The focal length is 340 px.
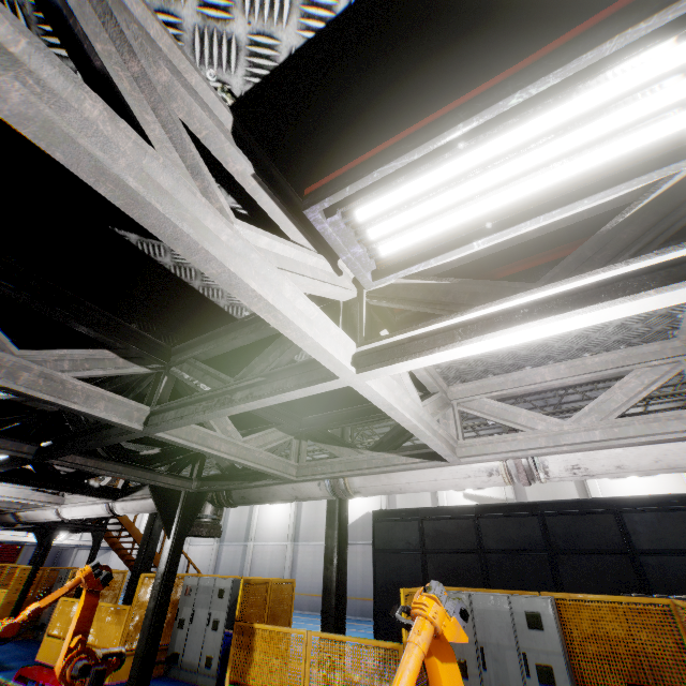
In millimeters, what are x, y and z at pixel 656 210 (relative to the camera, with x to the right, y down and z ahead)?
(1361, -575, 1489)

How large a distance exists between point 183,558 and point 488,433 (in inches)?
1126

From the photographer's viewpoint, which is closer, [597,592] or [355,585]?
[597,592]

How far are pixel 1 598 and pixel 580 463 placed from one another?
20081 millimetres

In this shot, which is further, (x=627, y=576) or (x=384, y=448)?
(x=627, y=576)

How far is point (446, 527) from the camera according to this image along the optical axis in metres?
12.1

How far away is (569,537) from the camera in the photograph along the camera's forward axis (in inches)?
404

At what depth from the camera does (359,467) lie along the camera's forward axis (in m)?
3.86

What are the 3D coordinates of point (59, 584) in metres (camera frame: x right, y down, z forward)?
(-11.29, 9.63, 13.66)

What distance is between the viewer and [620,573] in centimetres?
935

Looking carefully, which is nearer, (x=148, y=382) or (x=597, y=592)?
(x=148, y=382)

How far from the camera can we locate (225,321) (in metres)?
2.86

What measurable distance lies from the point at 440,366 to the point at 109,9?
313cm

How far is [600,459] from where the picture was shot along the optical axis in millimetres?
2881

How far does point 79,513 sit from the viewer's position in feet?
22.5

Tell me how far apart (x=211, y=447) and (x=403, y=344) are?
2412 mm

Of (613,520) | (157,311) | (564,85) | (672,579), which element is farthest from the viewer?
(613,520)

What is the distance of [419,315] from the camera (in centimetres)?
217

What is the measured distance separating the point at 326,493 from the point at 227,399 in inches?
91.4

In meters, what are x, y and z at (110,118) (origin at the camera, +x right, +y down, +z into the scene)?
(-0.67, -0.65, 0.99)

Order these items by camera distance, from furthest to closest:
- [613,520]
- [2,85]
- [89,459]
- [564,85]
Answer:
[613,520], [89,459], [564,85], [2,85]

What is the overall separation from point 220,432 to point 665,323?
398 centimetres

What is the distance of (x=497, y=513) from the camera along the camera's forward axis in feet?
37.6
